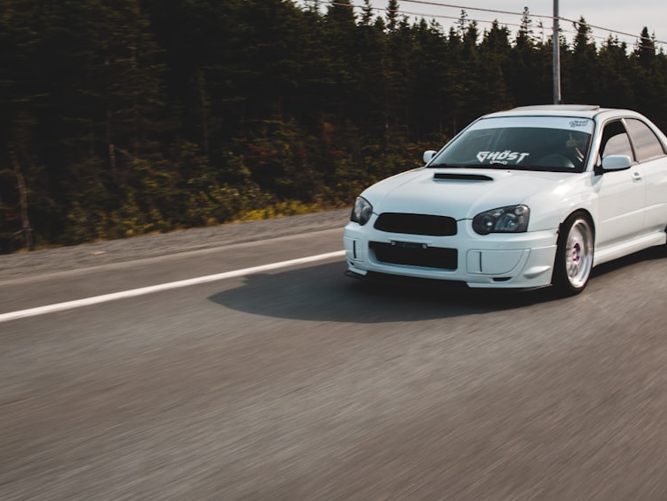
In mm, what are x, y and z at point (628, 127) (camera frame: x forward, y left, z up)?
(9405, -3142, 1309)

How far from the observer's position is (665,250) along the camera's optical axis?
33.2 feet

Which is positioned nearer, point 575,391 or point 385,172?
point 575,391

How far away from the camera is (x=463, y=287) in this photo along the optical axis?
24.2ft

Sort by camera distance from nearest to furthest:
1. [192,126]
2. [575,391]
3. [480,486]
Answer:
[480,486]
[575,391]
[192,126]

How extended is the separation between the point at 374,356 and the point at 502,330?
1.23m

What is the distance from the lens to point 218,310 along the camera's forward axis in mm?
7377

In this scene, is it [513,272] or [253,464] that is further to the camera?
[513,272]

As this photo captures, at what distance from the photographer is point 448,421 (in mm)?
4558

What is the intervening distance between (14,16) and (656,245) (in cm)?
3003

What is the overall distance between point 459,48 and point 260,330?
60668mm

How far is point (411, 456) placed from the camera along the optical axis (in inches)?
160

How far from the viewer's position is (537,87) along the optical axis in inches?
2757

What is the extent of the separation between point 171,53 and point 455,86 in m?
22.8

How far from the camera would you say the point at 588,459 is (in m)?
4.02

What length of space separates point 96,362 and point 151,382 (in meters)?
0.66

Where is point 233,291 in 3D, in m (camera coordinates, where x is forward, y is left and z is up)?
(8.15, 0.92, -0.38)

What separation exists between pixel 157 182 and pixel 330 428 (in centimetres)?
3294

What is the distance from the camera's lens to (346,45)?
171ft

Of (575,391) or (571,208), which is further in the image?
(571,208)

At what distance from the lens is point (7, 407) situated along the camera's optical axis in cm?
485

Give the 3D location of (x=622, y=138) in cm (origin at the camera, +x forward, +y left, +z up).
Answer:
(917, -300, 117)

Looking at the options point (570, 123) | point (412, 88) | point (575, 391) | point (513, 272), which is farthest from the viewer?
point (412, 88)
